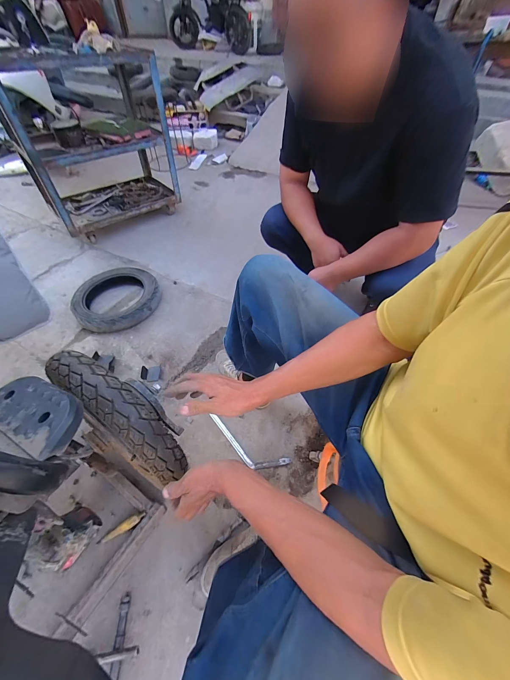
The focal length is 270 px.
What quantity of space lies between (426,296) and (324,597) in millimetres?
354

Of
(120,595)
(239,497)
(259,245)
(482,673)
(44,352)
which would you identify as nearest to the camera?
(482,673)

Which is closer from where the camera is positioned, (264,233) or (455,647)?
(455,647)

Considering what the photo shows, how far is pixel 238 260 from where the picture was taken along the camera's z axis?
63.49 inches

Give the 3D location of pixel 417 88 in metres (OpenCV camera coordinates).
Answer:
(0.351, -0.546, 0.591)

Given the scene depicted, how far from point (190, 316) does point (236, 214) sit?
1162 mm

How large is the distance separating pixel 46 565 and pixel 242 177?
2.52 m

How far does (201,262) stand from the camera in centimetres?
154.8

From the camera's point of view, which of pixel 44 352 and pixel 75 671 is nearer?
pixel 75 671

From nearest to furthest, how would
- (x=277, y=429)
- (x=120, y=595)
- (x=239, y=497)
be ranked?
1. (x=239, y=497)
2. (x=120, y=595)
3. (x=277, y=429)

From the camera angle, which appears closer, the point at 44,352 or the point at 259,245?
the point at 44,352

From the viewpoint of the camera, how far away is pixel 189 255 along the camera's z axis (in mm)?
1559

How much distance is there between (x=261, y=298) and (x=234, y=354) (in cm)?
28.8

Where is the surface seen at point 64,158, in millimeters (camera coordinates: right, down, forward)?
(-931, -883, 1329)

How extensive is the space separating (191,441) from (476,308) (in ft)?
2.65

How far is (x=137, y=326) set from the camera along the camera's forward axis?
1162 millimetres

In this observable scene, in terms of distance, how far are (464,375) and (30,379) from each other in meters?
0.56

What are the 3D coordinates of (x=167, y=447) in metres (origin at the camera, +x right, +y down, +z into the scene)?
(-0.161, 0.199, 0.503)

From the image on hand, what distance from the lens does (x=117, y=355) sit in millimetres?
1072

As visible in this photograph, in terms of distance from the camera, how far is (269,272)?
0.54 meters

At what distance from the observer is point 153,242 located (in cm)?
164.7

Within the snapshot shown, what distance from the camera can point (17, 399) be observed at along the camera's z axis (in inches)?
15.28

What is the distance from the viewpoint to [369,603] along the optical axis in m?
0.28
